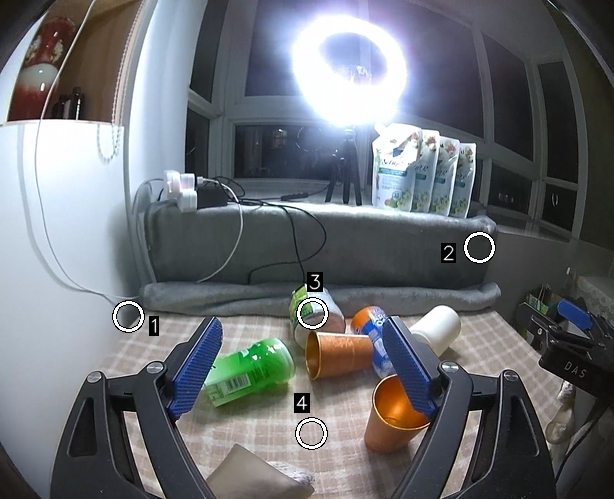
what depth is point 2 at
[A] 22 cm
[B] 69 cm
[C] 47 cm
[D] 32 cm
C
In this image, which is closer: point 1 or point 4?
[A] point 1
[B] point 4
B
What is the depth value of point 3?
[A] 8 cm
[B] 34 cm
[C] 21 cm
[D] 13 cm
B
